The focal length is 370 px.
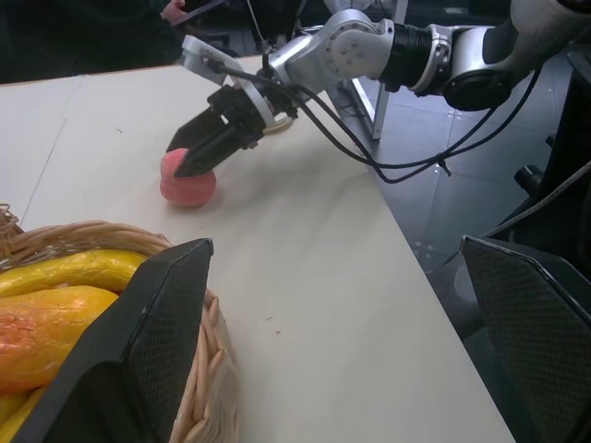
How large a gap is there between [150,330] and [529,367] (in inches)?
2.92

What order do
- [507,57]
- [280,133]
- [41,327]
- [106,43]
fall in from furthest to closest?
1. [106,43]
2. [280,133]
3. [507,57]
4. [41,327]

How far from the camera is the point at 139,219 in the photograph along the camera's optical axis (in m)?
0.39

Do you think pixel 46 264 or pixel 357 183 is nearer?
pixel 46 264

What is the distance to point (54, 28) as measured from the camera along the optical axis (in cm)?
87.0

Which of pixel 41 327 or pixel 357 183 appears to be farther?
pixel 357 183

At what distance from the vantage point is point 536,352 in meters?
0.07

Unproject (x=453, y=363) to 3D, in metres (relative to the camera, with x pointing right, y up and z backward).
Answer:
(0.122, -0.108, -0.278)

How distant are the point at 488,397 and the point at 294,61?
324mm

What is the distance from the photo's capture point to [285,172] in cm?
42.8

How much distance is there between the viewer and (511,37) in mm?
315

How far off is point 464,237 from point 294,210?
288mm

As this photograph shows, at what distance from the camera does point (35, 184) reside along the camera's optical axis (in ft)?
1.47

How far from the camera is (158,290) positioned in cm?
6.8

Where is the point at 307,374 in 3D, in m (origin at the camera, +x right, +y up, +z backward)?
(0.009, -0.113, -0.270)

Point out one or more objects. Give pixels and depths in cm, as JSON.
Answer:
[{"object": "peach", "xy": [187, 181], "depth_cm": 36.2}, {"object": "basket", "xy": [92, 242], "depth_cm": 25.9}]

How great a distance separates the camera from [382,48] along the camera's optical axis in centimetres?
33.5

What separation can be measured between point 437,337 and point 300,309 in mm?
113
